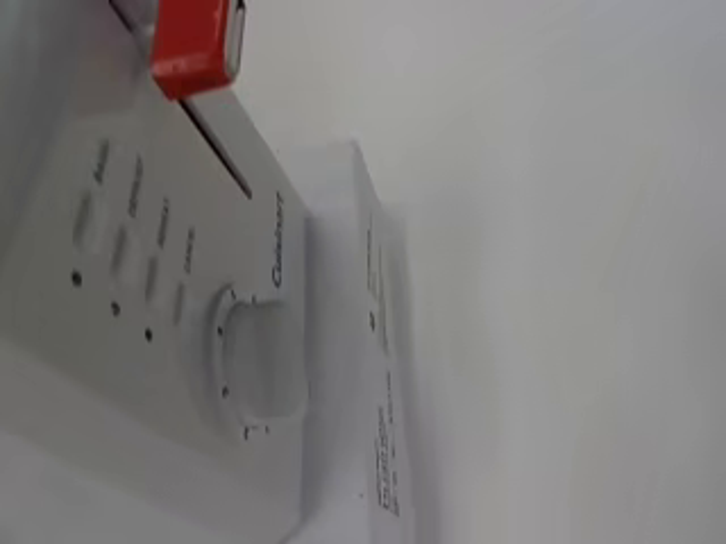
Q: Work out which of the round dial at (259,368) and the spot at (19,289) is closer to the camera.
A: From the camera's viewpoint, the closer of the round dial at (259,368) and the spot at (19,289) is the spot at (19,289).
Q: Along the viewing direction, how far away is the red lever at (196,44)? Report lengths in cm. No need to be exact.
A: The red lever at (196,44) is at a depth of 17 cm.
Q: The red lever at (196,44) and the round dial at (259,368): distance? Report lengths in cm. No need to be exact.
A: The distance from the red lever at (196,44) to the round dial at (259,368) is 10 cm.
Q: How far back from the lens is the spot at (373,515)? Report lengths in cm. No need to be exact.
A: The image puts the spot at (373,515) at a depth of 24 cm.
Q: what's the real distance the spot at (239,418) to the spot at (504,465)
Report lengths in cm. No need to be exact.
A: The direct distance between the spot at (239,418) and the spot at (504,465) works out to 13 cm.
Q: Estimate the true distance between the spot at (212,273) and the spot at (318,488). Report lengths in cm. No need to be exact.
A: Taking depth into account, the spot at (212,273) and the spot at (318,488) are 9 cm apart.
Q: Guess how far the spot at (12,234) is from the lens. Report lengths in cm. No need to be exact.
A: The image puts the spot at (12,234) at a depth of 13 cm.
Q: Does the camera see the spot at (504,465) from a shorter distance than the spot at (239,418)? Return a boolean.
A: false
